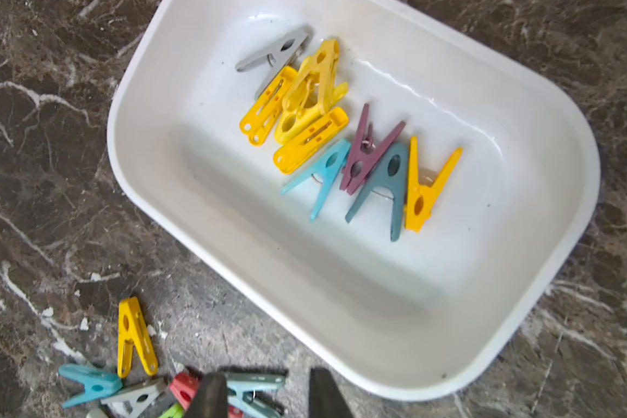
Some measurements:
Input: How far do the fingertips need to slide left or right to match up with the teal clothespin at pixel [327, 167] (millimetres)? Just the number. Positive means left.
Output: -39
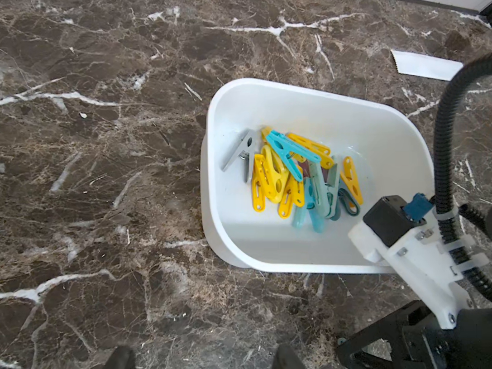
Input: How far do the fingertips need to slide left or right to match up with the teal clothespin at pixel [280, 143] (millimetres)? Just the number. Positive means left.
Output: -80
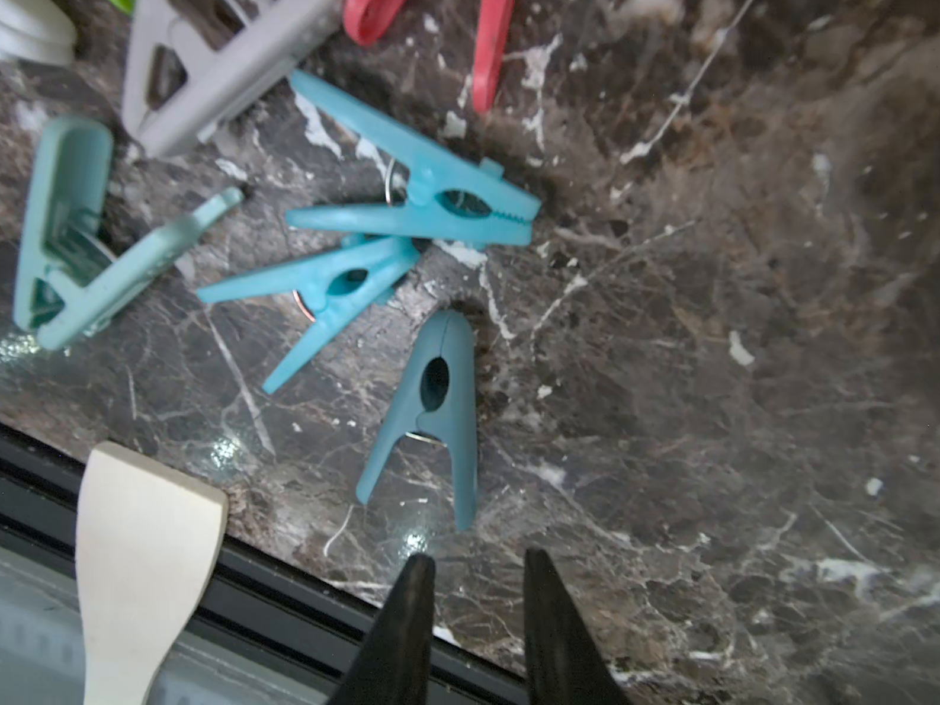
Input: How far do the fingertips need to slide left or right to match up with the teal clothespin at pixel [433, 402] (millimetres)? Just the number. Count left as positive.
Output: 12
